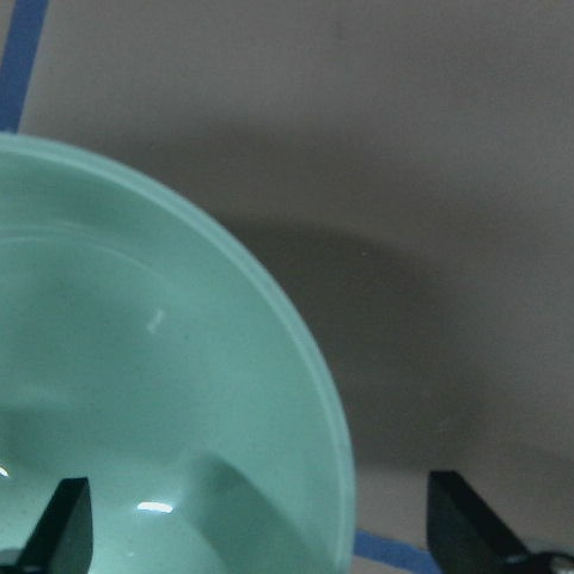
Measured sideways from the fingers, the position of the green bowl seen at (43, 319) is 6.4 centimeters to the left.
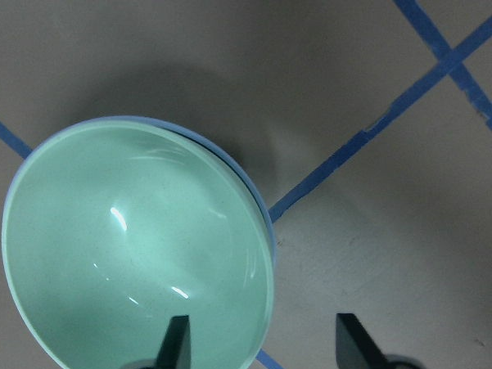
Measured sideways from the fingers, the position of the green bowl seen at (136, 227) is 8.0 centimeters to the left.
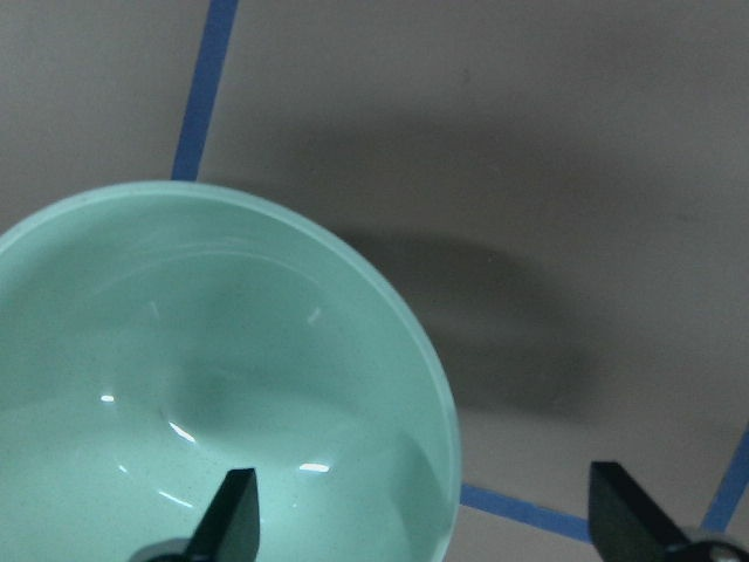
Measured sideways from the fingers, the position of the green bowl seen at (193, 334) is 7.9 centimeters to the left.
